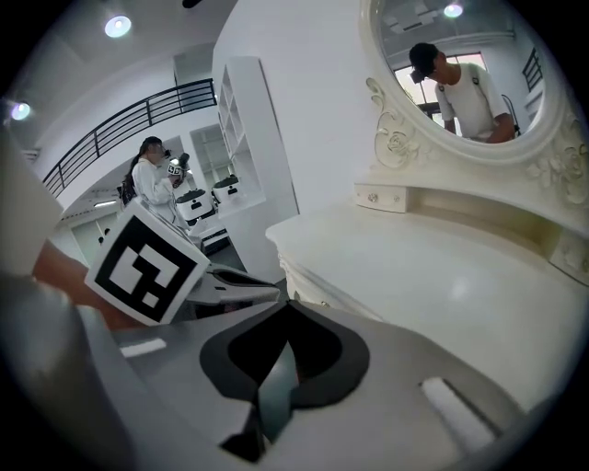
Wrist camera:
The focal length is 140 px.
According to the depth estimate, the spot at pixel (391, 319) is 12 centimeters from the camera.
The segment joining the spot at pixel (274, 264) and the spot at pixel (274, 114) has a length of 118 centimeters.
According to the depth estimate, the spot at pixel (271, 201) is 100 centimeters from the camera.
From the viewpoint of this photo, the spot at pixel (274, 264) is 118 centimeters away.
